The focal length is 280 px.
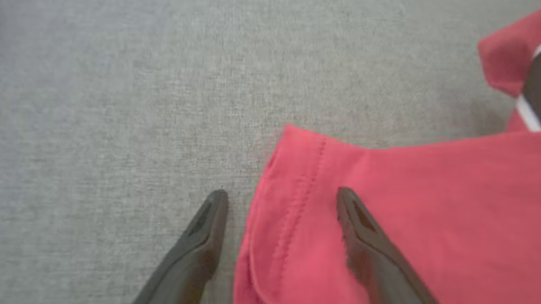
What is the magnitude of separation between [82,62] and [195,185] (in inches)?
3.26

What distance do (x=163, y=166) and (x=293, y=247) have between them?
5.7 cm

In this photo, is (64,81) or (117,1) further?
(117,1)

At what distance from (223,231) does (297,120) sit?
0.193 feet

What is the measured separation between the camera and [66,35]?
0.456 ft

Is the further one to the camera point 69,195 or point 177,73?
point 177,73

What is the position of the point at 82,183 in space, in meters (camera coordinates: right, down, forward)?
(-0.068, 0.011, 0.100)

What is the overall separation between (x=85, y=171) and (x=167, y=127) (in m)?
0.034

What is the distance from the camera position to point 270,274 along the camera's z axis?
89mm

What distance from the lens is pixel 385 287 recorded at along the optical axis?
0.065 metres

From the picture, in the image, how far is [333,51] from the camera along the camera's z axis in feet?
0.491

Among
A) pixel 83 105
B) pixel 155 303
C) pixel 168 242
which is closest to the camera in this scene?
pixel 155 303

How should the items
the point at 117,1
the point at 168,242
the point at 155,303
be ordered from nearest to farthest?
the point at 155,303 < the point at 168,242 < the point at 117,1

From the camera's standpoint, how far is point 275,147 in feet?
0.375

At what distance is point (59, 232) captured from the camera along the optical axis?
0.299 ft

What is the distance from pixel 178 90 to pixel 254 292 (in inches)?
3.55

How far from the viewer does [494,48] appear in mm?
107

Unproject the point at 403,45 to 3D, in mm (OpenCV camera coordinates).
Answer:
(77, -61, 159)

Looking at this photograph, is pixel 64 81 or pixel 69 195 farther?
pixel 64 81

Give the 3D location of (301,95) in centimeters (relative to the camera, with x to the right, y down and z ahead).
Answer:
(1.4, -2.6, 13.1)

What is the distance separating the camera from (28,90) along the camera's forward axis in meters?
0.120

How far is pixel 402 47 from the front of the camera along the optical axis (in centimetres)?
15.8

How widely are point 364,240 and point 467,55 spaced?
0.148 meters
